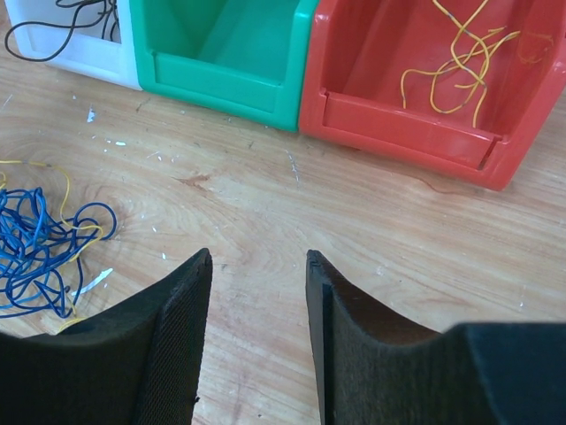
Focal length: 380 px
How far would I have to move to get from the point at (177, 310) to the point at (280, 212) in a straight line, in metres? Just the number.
0.165
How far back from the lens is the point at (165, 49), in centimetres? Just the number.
26.2
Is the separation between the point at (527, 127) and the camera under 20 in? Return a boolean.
true
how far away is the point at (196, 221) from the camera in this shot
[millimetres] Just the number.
260
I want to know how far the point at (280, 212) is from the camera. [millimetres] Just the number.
251
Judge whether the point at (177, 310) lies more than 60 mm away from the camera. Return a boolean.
true
